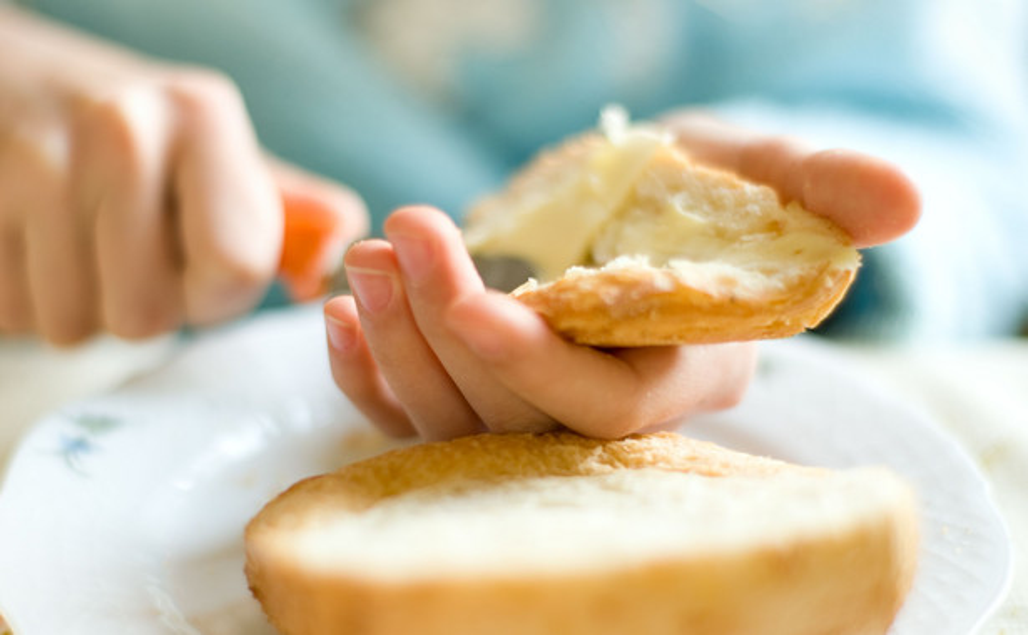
Q: From this vantage point, how far off is the soft white bread at (659, 244)? [cm] Format: JSON
A: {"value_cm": 26.9}
Q: Looking at this photo, would you say the spot at (714, 538) is nearer to the camera than the spot at (241, 415)? Format: JSON
A: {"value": true}
Q: Check whether the distance from the camera to the spot at (50, 141) is below 27 centimetres. Format: JSON
A: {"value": false}
Q: What depth does the camera see the spot at (219, 279) at? [cm] Format: JSON
A: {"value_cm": 34.1}
